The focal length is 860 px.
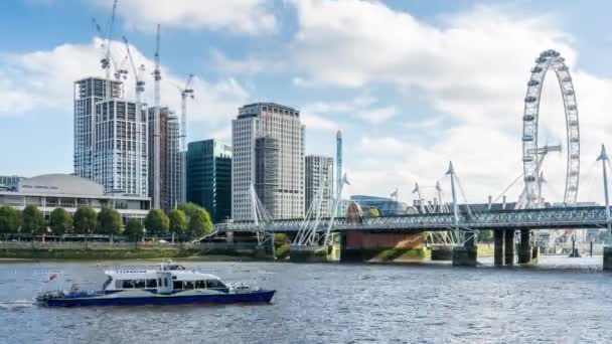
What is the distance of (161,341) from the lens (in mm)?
56438

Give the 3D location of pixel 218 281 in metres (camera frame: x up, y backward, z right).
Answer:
(-9.80, -76.94, -7.81)

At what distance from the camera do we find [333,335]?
60312 mm

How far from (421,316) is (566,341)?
613 inches

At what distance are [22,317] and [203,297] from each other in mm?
15515

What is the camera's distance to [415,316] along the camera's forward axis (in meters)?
71.1

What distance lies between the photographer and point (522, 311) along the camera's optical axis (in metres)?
74.2

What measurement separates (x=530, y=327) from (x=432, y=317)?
28.9 feet

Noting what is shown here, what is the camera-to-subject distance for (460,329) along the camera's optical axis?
62.7 m

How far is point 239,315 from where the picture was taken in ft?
229

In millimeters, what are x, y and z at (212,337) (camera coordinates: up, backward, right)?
(-11264, -58312, -6334)

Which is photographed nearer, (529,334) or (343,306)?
(529,334)

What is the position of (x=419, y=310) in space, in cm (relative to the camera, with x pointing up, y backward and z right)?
(-1218, -7544, 997)

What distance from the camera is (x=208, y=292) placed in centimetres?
7550

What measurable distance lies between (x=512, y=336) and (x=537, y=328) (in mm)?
4771

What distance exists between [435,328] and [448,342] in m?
6.73

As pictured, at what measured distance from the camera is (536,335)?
6019 centimetres

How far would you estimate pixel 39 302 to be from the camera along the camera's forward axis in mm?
73875

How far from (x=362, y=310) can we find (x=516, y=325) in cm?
1512

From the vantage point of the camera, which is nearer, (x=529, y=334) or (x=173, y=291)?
(x=529, y=334)

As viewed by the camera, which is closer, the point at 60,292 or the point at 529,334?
the point at 529,334
